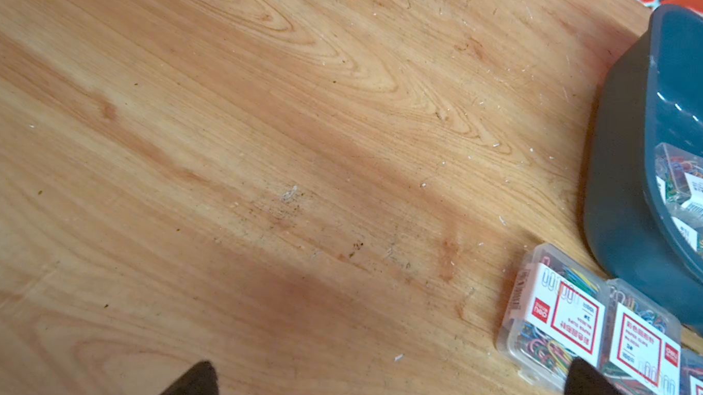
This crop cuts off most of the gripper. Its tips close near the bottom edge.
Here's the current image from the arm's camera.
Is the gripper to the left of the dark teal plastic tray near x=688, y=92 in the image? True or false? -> true
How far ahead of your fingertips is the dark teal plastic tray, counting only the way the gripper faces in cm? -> In the gripper's forward direction, the gap from the tips to the dark teal plastic tray measures 27.8 cm.
